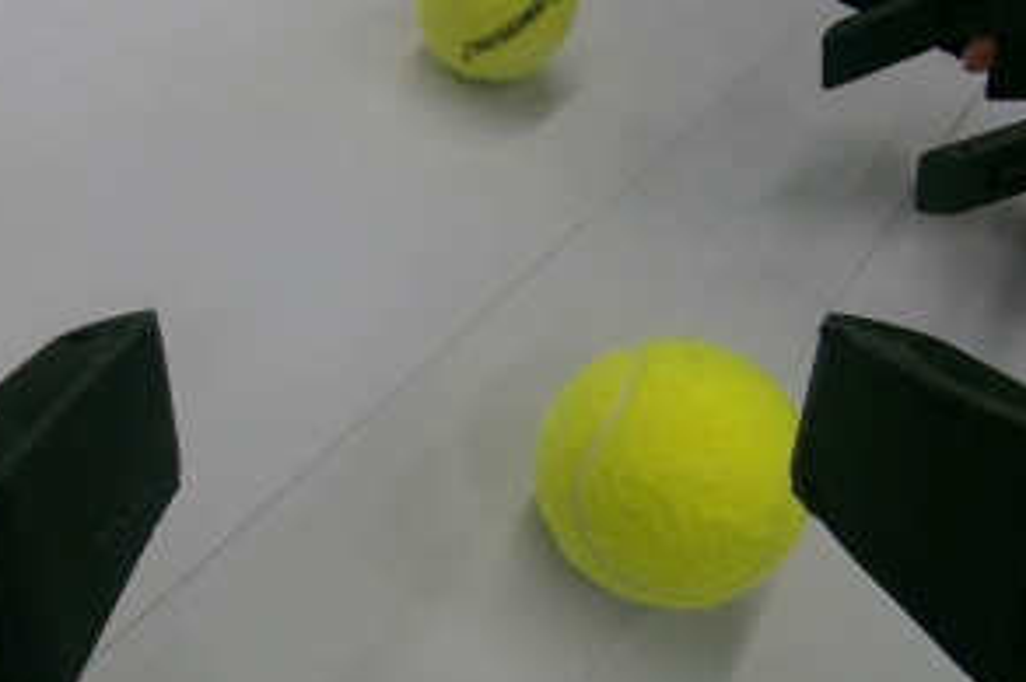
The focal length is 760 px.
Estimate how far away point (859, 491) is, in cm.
8.8
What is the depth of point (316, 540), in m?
0.201
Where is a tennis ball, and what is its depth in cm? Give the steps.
Position in the image: (670, 512)
Endpoints: (670, 341), (670, 606)
Apparent span = 606 - 341 = 265 px
Real span ~ 6.2 cm
Distance = focal length * real span / apparent span = 760 * 6.2 / 265 = 17.8 cm
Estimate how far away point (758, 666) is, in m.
0.204
